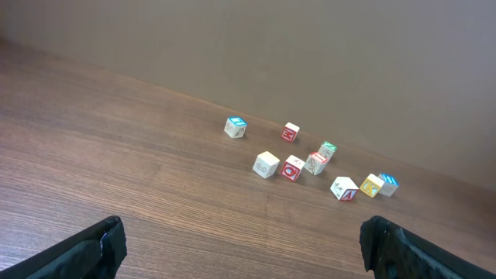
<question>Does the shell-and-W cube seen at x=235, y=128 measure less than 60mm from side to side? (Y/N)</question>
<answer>Y</answer>
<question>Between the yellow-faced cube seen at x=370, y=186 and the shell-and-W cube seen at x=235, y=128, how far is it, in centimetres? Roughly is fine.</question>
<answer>28cm</answer>
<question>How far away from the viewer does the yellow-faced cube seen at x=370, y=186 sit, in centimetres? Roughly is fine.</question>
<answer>48cm</answer>
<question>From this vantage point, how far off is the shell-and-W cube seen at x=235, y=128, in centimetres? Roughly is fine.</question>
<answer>50cm</answer>
